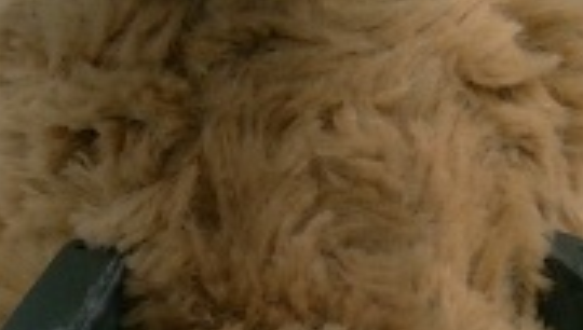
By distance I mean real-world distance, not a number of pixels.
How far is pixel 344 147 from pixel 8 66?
2.39 inches

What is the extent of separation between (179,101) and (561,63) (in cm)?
5.7

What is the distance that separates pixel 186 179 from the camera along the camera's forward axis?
0.095 metres

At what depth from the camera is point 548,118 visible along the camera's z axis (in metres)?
0.105

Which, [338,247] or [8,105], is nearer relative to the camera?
[338,247]

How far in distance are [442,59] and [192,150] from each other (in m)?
0.036

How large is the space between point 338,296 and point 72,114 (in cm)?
4.8

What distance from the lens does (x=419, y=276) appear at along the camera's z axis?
0.295ft

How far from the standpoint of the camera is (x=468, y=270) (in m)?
0.092

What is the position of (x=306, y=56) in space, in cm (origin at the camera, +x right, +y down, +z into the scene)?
(0.2, -1.4, 9.7)

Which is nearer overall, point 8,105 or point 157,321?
point 157,321

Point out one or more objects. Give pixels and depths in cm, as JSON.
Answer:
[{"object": "fluffy brown plush bear", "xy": [341, 134], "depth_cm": 9.4}]

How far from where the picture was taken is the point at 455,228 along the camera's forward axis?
0.093 metres

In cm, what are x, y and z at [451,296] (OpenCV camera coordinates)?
(2.0, 1.7, 9.0)

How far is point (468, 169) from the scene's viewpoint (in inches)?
3.76

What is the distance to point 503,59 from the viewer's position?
0.100 m

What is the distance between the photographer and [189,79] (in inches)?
3.91
